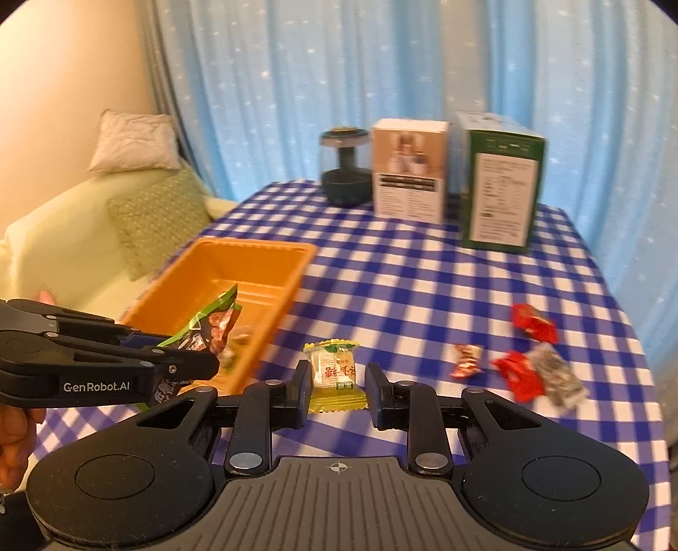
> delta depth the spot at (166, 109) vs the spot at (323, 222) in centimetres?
63.9
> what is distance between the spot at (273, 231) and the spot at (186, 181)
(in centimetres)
89.7
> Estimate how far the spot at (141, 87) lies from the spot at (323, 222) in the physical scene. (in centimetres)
151.1
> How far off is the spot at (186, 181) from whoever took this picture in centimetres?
123.0
